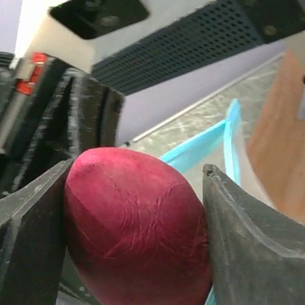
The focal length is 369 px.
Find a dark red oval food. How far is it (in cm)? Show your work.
Pixel: (137, 233)
Opposite edges: (67, 238), (207, 238)
Apparent span = 207 - 67 = 140 px
Actual span: about 4.8 cm
Depth = focal length * actual span / apparent span = 369 * 4.8 / 140 = 12.7 cm
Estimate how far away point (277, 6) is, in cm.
21.3
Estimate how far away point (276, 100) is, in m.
0.61
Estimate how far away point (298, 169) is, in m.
0.48
